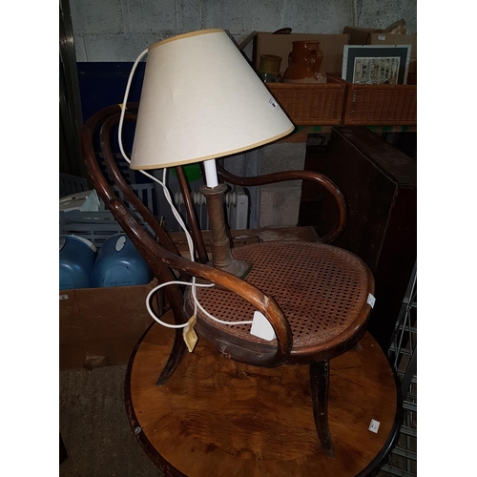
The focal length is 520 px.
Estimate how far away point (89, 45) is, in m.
1.99
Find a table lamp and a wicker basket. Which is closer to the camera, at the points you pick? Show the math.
Table lamp: pixel (203, 117), depth ~ 100.8 cm
Wicker basket: pixel (379, 104), depth ~ 175.4 cm
Compare the depths: 100.8 < 175.4
Closer: table lamp
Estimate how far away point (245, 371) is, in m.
1.36
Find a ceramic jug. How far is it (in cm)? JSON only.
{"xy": [304, 61], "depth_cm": 170.7}
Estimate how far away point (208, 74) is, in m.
1.01
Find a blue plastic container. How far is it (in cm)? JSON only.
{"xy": [119, 264], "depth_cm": 163.9}
